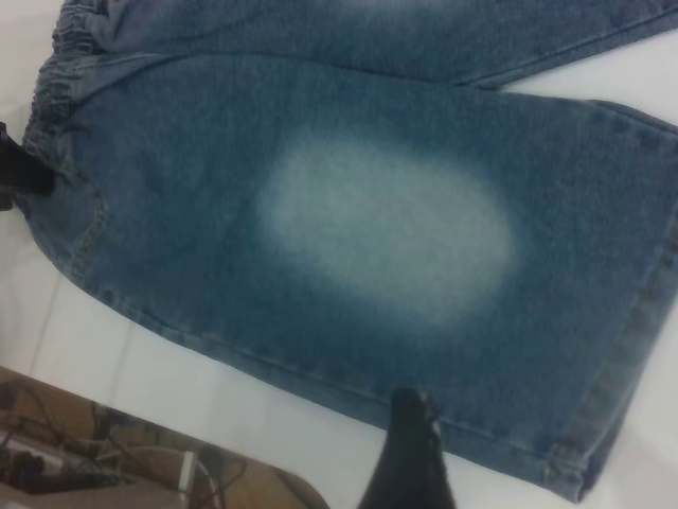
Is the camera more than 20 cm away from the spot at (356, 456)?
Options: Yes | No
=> Yes
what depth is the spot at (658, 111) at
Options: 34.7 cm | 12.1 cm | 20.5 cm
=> 34.7 cm
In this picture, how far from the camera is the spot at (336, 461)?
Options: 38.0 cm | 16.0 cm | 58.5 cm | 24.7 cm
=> 38.0 cm
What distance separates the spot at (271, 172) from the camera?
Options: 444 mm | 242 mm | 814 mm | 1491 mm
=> 444 mm
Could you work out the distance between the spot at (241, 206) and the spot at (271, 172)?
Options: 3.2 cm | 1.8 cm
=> 3.2 cm
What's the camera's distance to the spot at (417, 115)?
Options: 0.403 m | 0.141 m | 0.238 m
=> 0.403 m
